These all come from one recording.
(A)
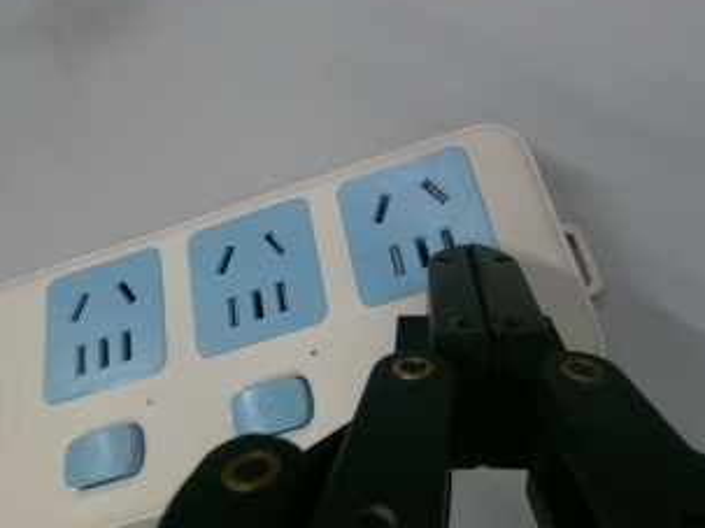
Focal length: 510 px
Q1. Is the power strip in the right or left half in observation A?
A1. left

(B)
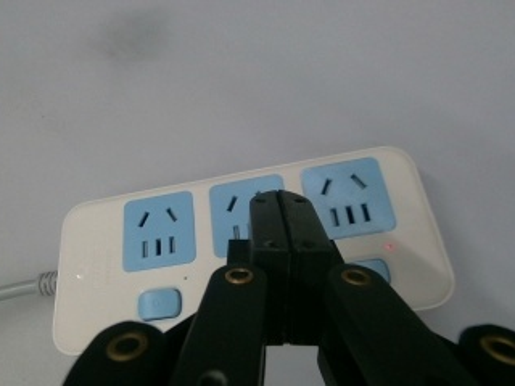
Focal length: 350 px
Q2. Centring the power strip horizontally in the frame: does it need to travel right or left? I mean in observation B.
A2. right

